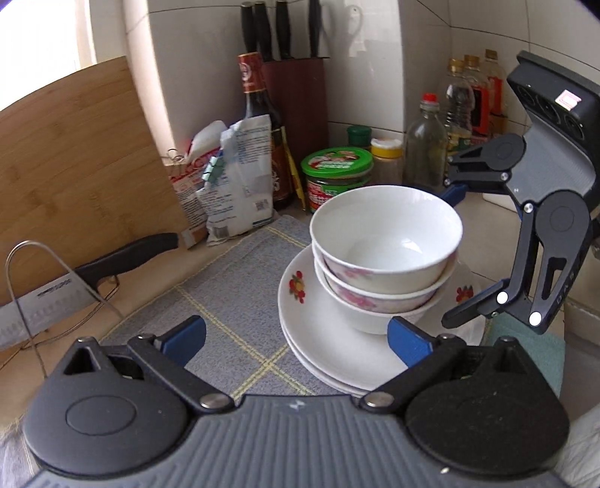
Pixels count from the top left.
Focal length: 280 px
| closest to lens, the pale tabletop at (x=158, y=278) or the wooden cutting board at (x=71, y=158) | the wooden cutting board |
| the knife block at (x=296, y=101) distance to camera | 391 mm |
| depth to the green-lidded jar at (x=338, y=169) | 356 mm |
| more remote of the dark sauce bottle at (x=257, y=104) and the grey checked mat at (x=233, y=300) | the dark sauce bottle |
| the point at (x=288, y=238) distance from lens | 371 mm |
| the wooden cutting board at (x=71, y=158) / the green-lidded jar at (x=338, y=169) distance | 333 mm |
